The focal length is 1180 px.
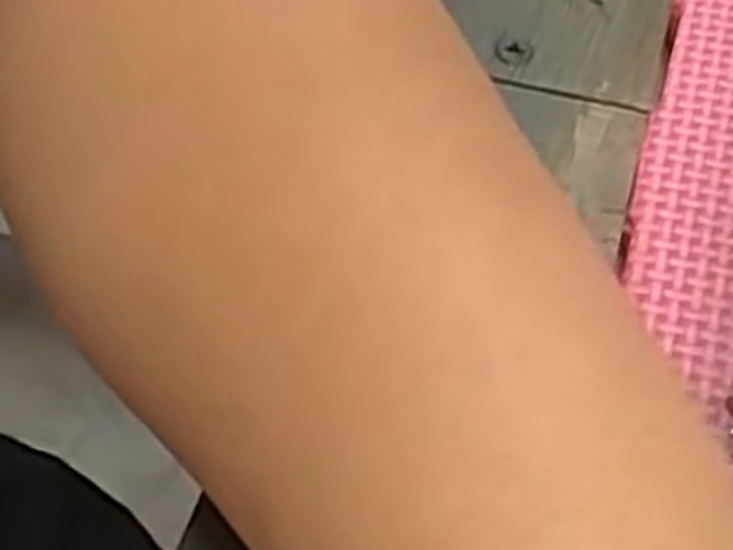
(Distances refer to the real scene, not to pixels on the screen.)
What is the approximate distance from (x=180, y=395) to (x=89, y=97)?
59 millimetres

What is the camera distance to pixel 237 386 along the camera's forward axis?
5.89 inches

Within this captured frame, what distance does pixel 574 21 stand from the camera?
27.2 cm

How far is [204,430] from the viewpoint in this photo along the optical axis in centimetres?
15.6

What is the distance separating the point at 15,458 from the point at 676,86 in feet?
0.87

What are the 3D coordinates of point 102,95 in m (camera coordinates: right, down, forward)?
(-0.042, -0.029, 0.192)

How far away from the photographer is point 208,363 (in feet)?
0.50

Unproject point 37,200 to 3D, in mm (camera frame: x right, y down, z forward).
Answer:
(-52, -12, 193)

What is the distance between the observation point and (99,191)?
184 mm

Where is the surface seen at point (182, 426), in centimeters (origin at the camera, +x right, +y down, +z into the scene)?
(-2.5, 2.1, 16.3)

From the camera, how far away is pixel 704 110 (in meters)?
0.23

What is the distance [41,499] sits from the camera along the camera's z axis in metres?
0.39

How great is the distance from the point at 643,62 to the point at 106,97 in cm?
12.4

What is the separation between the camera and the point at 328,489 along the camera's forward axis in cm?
13.6

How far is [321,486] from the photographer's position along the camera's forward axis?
0.14 m
